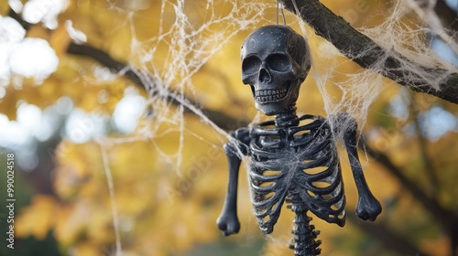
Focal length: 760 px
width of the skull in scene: 5.9 centimeters
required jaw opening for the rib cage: 8.5 centimeters
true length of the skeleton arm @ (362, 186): 9.9 centimeters
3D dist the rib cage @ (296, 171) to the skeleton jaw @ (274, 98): 6.8 centimeters
